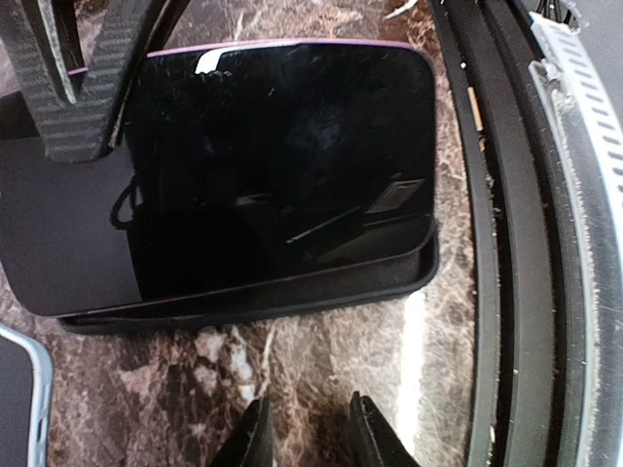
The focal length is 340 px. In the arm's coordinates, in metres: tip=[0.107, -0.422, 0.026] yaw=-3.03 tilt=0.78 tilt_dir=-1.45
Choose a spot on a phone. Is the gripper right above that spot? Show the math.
Phone: at (26, 370)
Spot straight below the gripper: (311, 406)
Error right in the image ≈ -0.119 m
Error up in the image ≈ 0.000 m
Image right, in the arm's axes = (cos(yaw), sin(yaw)) = (cos(-3.03), sin(-3.03)) = (-0.994, -0.111)
Image up, in the arm's axes = (-sin(yaw), cos(yaw)) = (0.111, -0.994)
Move = error right × image right + error up × image up = -0.119 × (-0.994, -0.111) + 0.000 × (0.111, -0.994) = (0.118, 0.013) m
New position = tip + move = (0.107, -0.422) + (0.118, 0.013) = (0.225, -0.409) m
Distance to move = √(0.118² + 0.013²) = 0.119 m
Lined up (within 0.02 m)? 0.119 ≥ 0.02, so no
